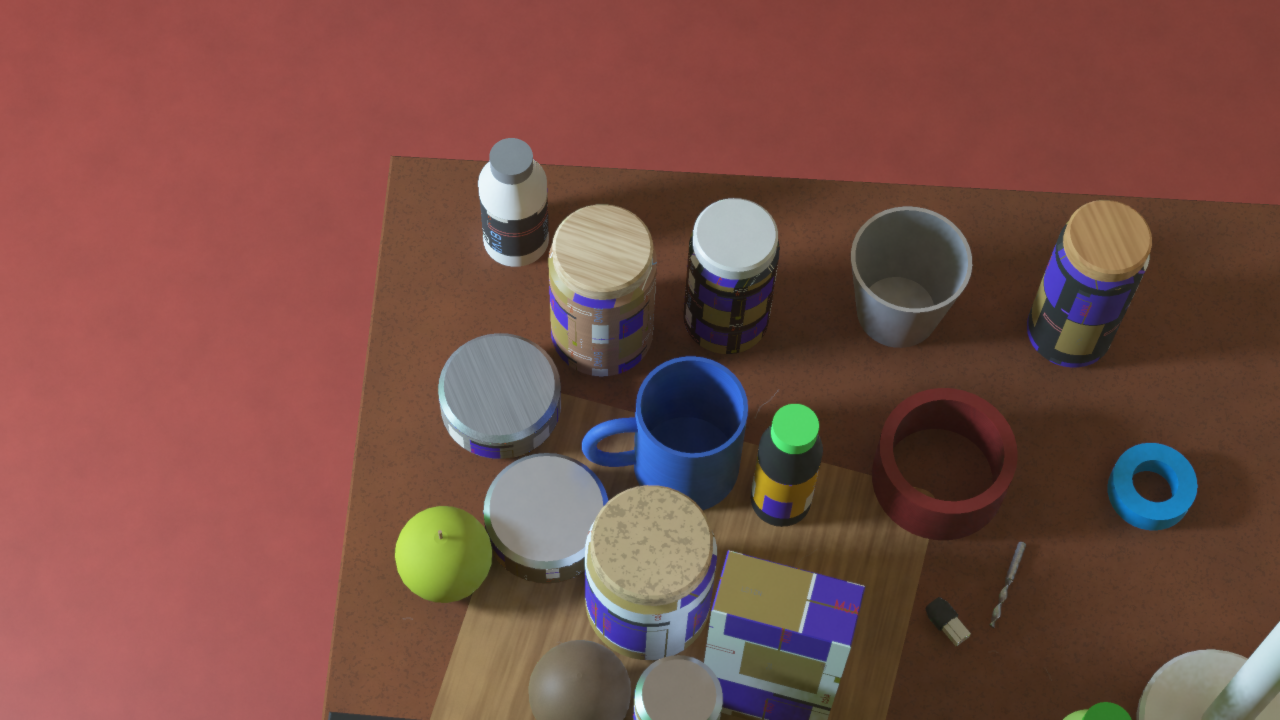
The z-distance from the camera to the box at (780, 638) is 4.2 feet.
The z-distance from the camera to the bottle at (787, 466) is 4.6 feet.
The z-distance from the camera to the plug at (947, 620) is 4.8 feet.
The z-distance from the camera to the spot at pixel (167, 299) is 7.8 feet.
